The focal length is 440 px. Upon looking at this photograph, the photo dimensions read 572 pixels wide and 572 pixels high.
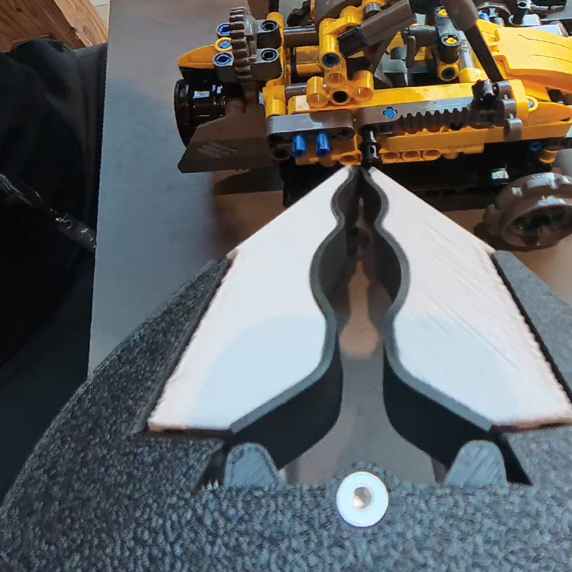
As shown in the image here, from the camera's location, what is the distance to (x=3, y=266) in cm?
29.5

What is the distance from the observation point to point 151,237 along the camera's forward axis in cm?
21.0

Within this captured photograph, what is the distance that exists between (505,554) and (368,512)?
16 mm

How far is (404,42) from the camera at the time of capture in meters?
0.143

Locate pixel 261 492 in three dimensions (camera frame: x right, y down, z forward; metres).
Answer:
(-0.002, 0.023, 0.058)

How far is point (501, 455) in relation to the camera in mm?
61

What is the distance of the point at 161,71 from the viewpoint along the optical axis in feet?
0.810

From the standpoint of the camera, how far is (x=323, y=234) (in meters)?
0.102

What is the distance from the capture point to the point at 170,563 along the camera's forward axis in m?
0.055

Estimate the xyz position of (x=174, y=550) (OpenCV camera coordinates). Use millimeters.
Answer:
(-11, 27, 55)

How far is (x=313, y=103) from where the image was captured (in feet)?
0.456

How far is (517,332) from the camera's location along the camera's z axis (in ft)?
0.244

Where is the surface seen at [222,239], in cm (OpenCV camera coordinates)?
(-2.6, -2.3, 20.2)
